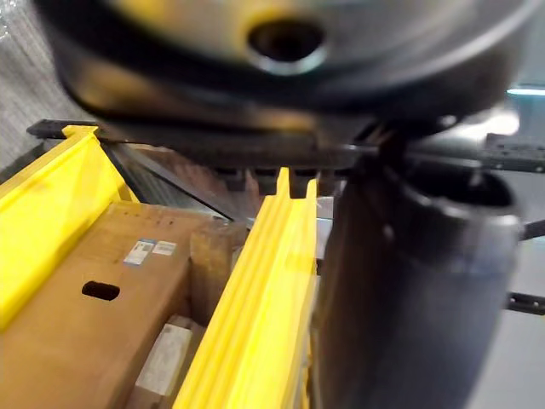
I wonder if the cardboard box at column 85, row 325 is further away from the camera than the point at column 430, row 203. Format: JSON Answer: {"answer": true}
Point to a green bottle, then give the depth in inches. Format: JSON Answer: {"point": null, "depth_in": null}
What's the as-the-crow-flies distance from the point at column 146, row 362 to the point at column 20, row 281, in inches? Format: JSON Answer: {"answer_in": 12.4}
